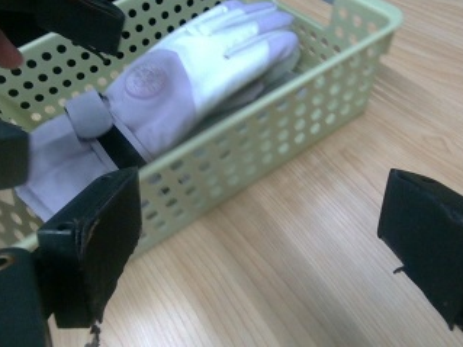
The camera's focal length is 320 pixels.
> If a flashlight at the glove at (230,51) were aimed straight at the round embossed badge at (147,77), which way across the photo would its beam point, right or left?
Left
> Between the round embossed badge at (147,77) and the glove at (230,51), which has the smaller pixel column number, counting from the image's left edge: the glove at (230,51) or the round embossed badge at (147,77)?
The round embossed badge
